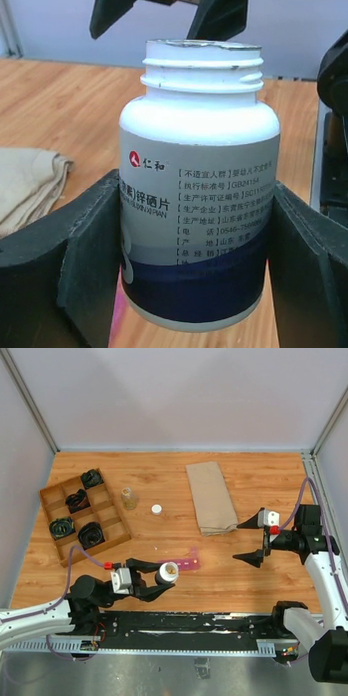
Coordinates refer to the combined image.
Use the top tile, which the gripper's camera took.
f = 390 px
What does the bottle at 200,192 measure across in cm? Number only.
4.6
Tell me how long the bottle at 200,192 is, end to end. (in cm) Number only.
8.4
